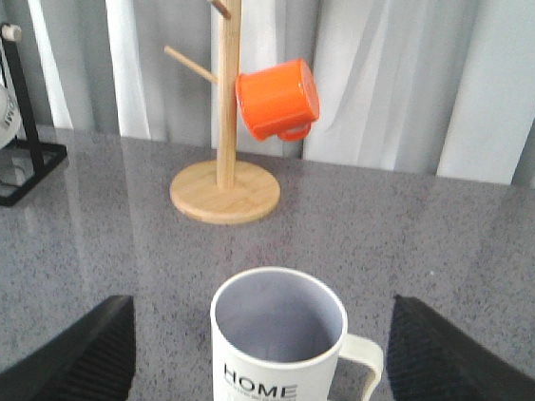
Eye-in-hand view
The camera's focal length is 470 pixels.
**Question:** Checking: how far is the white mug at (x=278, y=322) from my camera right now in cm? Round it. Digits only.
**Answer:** 34

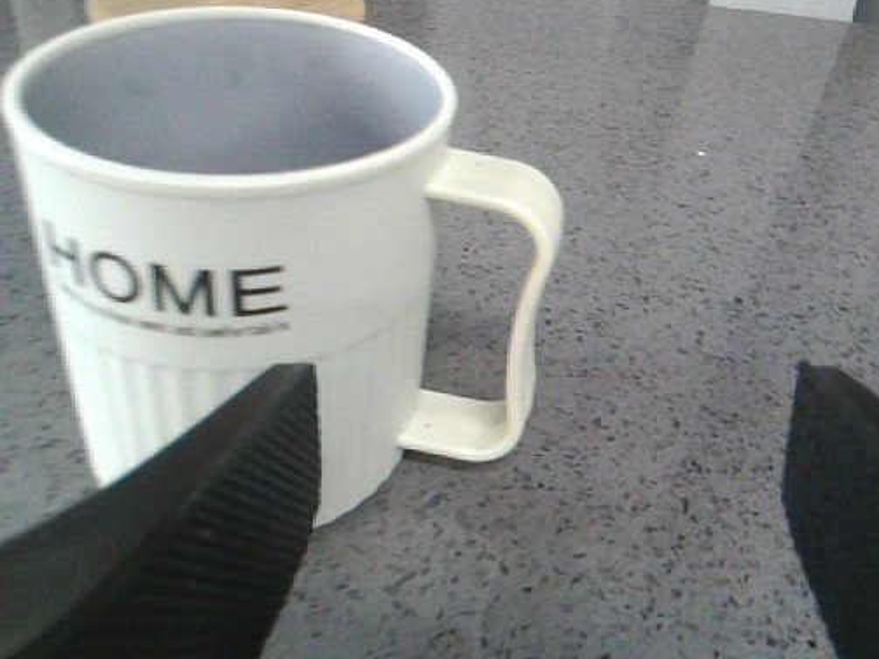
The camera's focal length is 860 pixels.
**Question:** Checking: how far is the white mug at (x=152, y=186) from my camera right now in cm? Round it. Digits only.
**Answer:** 14

